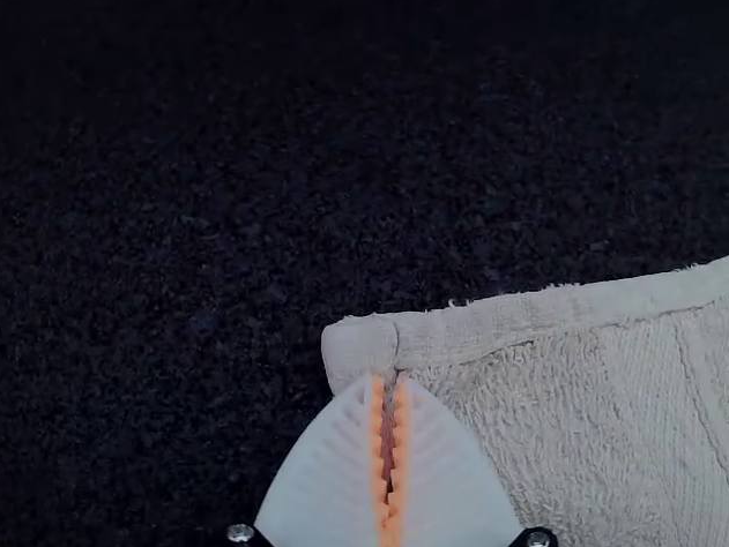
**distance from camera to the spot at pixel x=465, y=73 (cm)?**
Somewhere near 15.5 centimeters.

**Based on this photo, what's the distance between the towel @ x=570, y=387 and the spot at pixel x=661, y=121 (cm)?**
Looks like 9.2 centimeters.

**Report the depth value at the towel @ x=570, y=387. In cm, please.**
10.8 centimeters or so.

